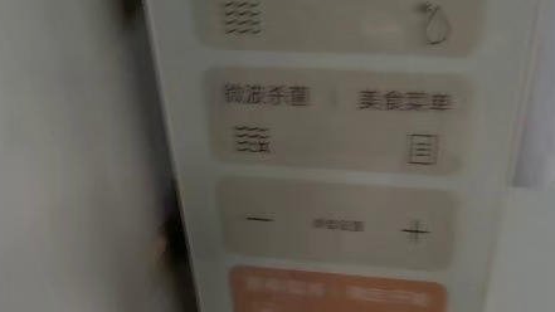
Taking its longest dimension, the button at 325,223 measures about 58 mm.
